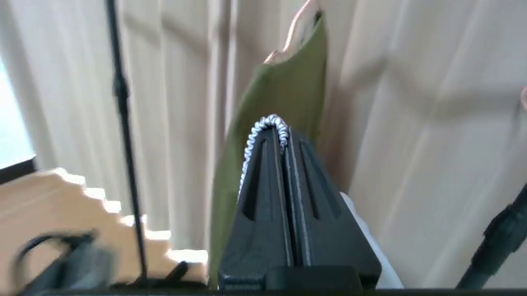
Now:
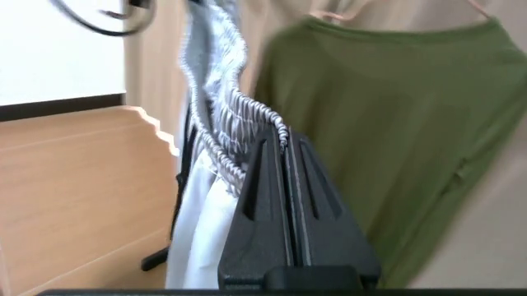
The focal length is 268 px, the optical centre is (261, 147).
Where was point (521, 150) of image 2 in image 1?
[423, 123]
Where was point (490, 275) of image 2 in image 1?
[433, 239]
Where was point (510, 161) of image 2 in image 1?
[418, 135]
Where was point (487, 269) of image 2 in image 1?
[430, 235]
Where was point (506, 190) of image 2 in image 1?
[423, 161]
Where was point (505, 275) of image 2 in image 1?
[444, 236]
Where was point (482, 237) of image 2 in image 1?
[417, 208]
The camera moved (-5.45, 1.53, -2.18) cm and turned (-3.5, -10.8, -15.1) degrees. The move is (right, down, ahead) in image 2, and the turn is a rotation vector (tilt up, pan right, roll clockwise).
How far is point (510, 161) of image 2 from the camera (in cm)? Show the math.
In image 1: (418, 135)
Lens distortion: too large to triangulate
Depth ≈ 50.2 cm
